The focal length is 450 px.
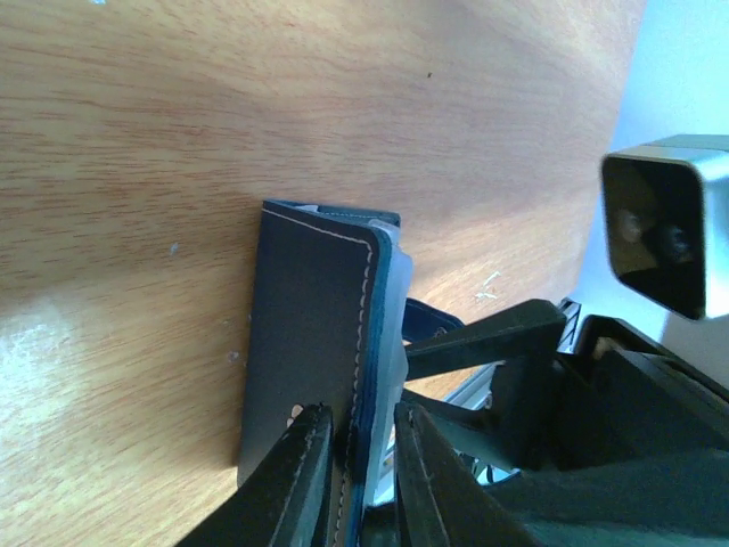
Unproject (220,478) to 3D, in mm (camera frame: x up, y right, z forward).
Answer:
(-77, -52, 164)

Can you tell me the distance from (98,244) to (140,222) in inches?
0.46

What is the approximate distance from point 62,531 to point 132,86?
11.9 cm

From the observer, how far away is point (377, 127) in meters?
0.18

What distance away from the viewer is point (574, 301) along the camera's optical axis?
0.70 metres

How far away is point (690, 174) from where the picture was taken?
4.05 inches

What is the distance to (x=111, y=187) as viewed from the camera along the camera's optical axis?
108 millimetres

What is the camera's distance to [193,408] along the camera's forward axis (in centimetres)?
14.5

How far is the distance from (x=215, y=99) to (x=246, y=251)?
4.7 centimetres

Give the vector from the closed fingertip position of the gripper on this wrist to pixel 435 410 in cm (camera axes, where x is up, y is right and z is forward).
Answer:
(-1.9, 2.7, 7.1)

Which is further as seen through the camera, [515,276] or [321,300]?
[515,276]

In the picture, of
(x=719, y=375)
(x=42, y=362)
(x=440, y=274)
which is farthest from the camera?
(x=440, y=274)

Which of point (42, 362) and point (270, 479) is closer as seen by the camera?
point (270, 479)

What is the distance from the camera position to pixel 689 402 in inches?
4.26

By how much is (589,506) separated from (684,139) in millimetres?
101

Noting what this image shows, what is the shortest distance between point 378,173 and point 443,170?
0.06 meters

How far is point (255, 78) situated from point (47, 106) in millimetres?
57

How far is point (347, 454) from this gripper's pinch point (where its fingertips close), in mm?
6

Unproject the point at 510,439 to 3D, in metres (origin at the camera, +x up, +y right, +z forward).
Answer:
(-0.064, 0.057, 0.169)

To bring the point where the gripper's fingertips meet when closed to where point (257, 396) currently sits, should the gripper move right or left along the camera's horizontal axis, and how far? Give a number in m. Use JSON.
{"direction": "left", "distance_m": 0.035}

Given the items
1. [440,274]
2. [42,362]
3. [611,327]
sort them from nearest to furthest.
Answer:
1. [42,362]
2. [611,327]
3. [440,274]

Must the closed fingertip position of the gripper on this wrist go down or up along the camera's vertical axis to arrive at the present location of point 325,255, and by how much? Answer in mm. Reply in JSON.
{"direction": "up", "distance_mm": 37}

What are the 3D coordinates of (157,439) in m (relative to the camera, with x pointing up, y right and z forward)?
(-0.052, -0.063, 0.137)

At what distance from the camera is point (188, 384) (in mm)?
142

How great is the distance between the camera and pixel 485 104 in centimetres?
26.0

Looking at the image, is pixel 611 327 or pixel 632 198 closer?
pixel 632 198

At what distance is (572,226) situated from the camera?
0.53m
